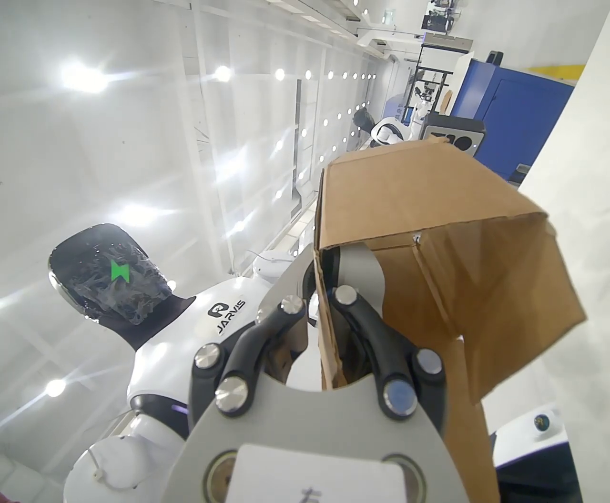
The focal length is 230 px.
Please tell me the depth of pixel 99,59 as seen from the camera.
227.1 centimetres

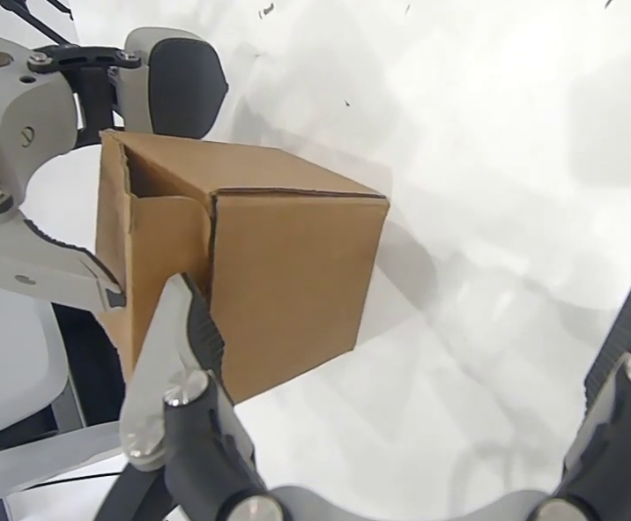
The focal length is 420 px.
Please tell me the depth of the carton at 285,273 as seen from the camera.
14.1 centimetres

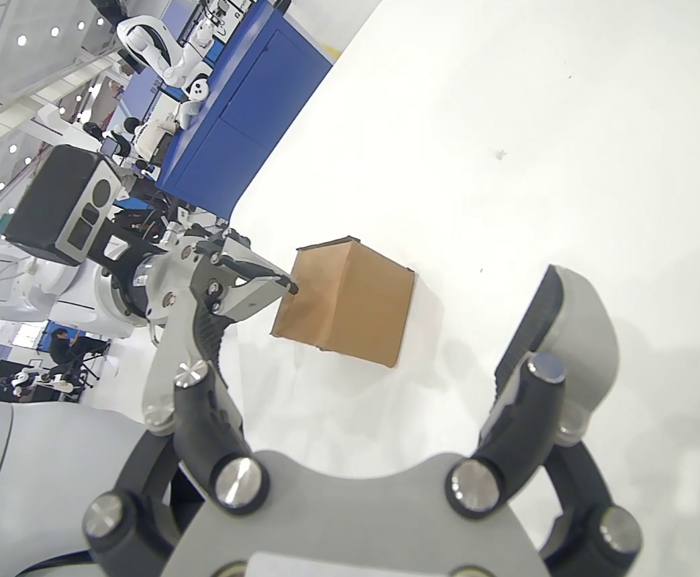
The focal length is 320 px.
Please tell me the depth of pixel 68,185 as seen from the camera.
17.2 centimetres

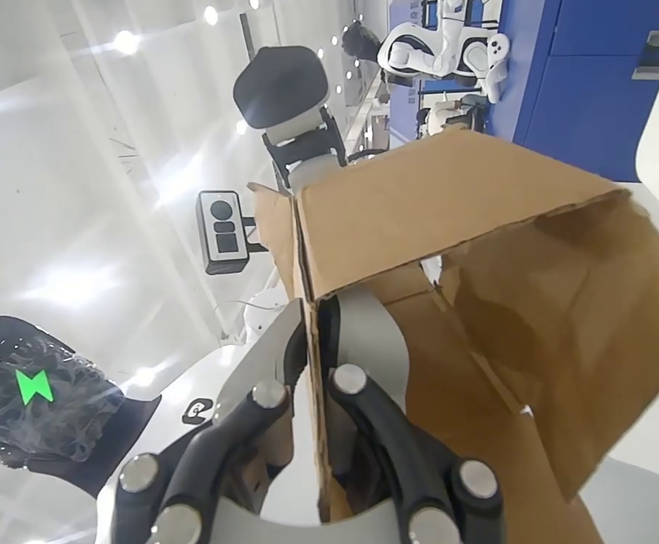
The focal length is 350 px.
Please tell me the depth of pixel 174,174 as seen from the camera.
404.3 centimetres

